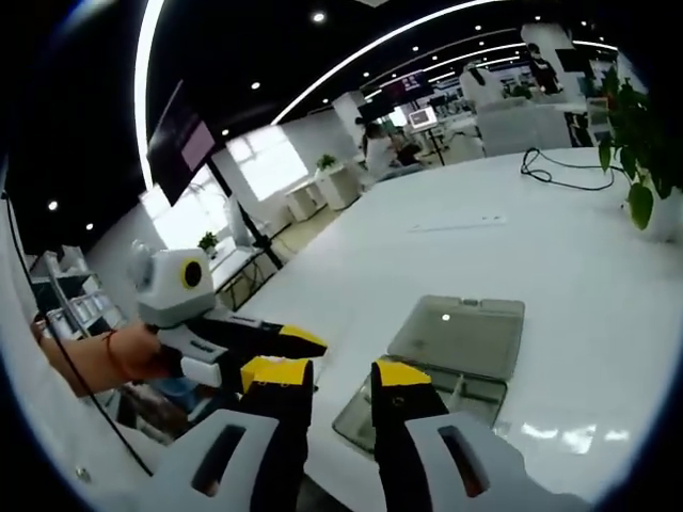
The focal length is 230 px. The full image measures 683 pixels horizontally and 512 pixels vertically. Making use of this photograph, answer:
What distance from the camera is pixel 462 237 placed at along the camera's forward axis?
456mm

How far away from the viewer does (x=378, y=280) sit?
0.493 metres

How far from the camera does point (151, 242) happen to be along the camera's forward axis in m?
3.437

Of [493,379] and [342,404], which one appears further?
[342,404]

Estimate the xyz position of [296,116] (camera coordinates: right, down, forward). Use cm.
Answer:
(-126.9, -399.2, 523.5)

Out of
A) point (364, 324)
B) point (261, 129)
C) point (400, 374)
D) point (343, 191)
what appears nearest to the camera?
point (400, 374)

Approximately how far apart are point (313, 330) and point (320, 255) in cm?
35.8

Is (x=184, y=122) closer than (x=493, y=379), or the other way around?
(x=493, y=379)

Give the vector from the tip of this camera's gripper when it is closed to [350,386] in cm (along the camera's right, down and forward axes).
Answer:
(0.8, 12.4, 17.2)

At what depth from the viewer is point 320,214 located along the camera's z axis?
15.312 feet

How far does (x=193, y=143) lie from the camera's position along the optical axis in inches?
24.58

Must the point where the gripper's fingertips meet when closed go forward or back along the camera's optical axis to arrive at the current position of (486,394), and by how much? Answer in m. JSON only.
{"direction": "forward", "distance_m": 0.052}

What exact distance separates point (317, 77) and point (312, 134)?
2.017 m

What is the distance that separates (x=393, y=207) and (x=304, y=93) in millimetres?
4884

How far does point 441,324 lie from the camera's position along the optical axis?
11.08 inches

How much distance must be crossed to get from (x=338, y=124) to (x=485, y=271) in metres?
7.075

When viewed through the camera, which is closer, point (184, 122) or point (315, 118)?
point (184, 122)

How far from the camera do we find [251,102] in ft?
11.974

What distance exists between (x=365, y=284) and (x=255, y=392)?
442mm

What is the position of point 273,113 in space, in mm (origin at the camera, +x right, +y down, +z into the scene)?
(-1707, -3690, 4587)

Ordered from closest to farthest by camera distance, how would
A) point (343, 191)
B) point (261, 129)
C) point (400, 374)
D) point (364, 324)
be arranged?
1. point (400, 374)
2. point (364, 324)
3. point (343, 191)
4. point (261, 129)

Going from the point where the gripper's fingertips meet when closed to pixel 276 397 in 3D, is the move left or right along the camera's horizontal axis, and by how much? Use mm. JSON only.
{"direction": "left", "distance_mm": 27}

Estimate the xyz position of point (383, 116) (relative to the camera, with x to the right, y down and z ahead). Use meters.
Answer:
(0.683, -2.379, 3.130)

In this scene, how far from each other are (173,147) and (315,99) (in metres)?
5.534

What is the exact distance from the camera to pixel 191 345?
0.135 metres

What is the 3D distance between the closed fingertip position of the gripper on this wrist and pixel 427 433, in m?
0.078

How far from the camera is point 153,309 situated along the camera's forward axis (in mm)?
134
